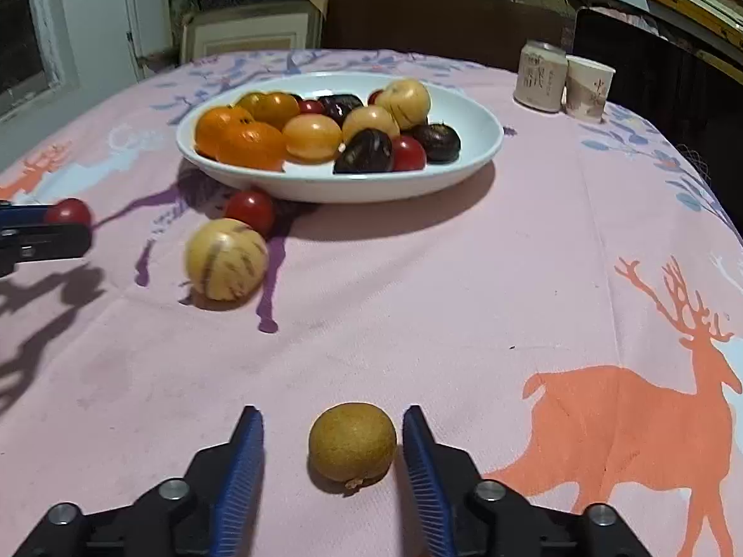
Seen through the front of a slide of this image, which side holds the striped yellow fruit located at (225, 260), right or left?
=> Left.
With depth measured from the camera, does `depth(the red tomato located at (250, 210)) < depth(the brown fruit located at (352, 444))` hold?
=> No.
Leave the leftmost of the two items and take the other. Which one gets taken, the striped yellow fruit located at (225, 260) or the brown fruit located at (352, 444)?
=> The brown fruit.
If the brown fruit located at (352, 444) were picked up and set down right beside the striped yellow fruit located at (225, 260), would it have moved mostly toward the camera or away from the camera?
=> Away from the camera.
